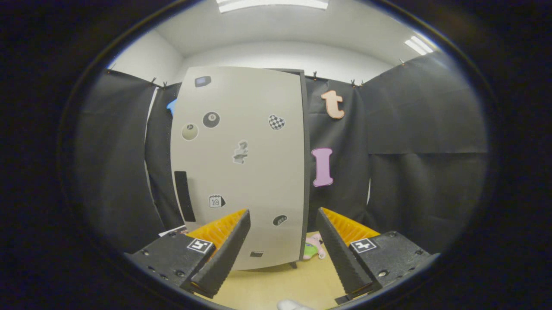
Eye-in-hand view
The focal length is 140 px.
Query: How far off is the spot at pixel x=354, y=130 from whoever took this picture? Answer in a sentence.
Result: The spot at pixel x=354, y=130 sits 1.000 m from the camera.
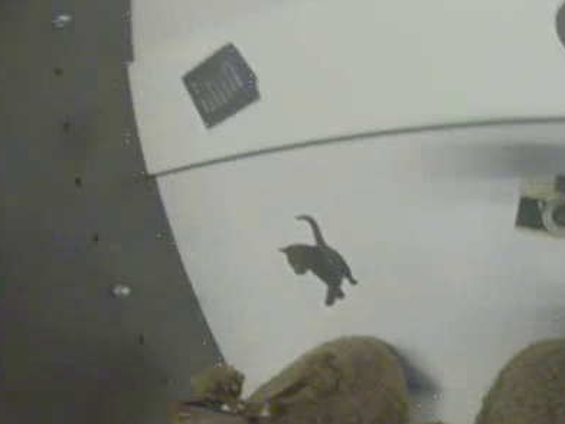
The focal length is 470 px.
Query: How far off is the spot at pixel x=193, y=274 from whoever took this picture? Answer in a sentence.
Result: The spot at pixel x=193, y=274 sits 0.281 m from the camera.
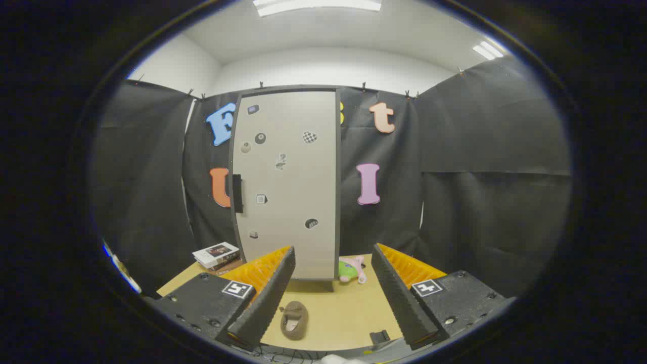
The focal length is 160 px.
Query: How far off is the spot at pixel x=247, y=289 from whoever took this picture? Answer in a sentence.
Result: The spot at pixel x=247, y=289 sits 0.062 m from the camera.
